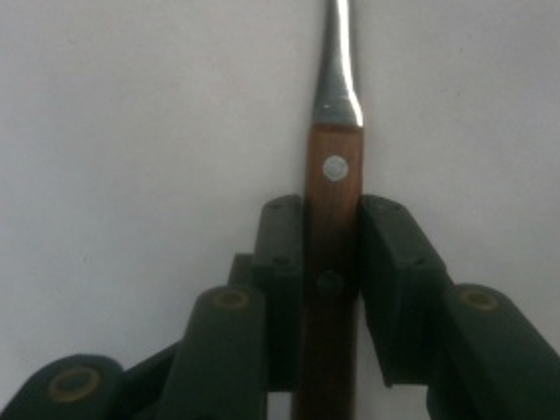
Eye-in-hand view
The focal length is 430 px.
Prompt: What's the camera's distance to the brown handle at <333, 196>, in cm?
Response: 8.9 centimetres

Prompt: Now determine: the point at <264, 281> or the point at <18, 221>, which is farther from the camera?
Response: the point at <18, 221>

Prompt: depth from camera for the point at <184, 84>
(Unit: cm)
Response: 11.2 centimetres

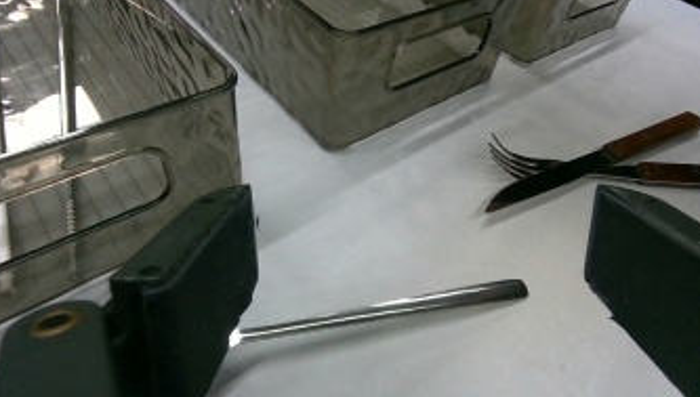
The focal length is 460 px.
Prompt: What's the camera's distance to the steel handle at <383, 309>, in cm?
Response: 20.0 centimetres

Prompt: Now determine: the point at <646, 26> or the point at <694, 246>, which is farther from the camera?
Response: the point at <646, 26>

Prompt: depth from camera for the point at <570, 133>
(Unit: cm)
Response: 29.4 centimetres

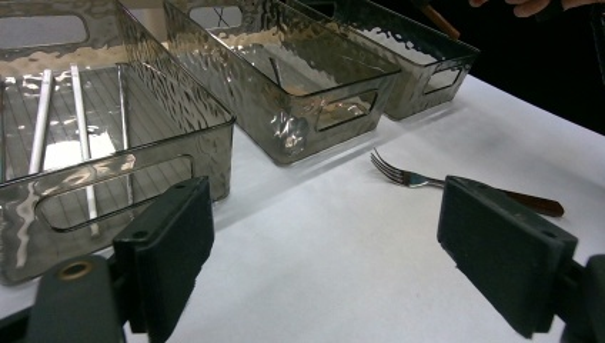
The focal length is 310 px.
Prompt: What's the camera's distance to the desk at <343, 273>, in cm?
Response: 22.3 centimetres

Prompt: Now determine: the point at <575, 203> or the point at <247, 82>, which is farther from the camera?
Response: the point at <575, 203>

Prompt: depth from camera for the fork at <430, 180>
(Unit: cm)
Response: 31.2 centimetres

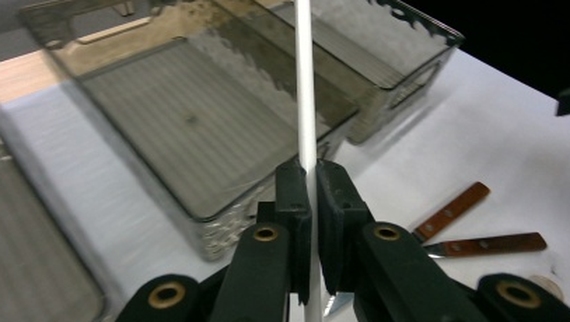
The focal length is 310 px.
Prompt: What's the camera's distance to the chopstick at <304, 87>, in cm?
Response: 10.6 centimetres

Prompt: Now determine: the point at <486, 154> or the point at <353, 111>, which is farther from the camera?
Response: the point at <486, 154>

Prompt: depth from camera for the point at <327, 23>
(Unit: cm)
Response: 44.8 centimetres

